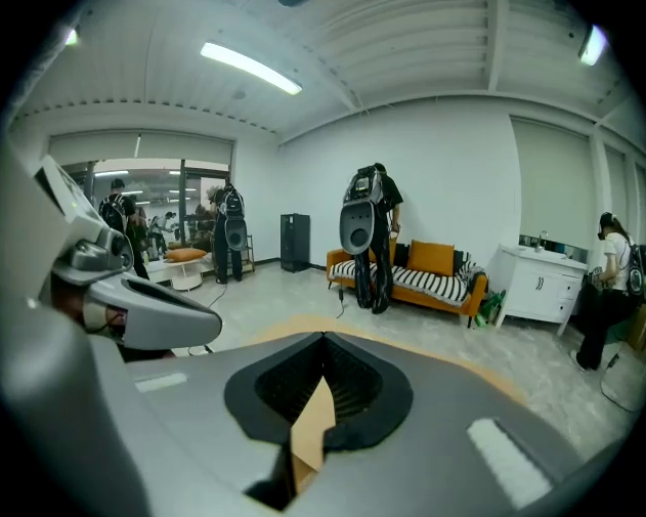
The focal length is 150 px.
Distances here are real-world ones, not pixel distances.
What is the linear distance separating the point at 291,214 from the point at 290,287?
1.21 metres

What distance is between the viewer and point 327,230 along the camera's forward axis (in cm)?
261.0

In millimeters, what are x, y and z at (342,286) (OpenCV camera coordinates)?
(272, 388, 2142)

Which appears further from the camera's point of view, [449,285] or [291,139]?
[291,139]

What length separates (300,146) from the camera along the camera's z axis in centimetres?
262.2

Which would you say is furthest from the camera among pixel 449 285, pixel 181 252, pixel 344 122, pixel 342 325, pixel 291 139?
pixel 291 139

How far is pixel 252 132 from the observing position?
7.899 ft

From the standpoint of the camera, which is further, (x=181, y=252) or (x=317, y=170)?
(x=317, y=170)

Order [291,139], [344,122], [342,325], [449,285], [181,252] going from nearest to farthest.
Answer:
[342,325] < [449,285] < [181,252] < [344,122] < [291,139]

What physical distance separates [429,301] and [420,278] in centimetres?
23.8

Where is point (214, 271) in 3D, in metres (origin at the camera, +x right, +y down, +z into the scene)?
(-1.920, 0.236, 2.424)

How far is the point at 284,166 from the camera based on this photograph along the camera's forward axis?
9.733 ft

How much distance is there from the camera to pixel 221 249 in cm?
198.0

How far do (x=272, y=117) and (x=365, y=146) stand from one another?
179.5 centimetres

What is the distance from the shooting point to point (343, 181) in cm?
224.2

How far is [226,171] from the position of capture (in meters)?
2.48

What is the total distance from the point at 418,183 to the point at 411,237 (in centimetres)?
67.4

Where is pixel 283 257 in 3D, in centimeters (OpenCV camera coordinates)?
(-74.3, -1.9, 283.7)

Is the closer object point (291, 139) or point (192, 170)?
point (192, 170)

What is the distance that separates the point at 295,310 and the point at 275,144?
3352 millimetres

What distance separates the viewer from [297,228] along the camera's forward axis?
259.5 cm

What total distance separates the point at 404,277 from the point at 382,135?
1913 mm

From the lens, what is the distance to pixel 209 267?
7.733 feet
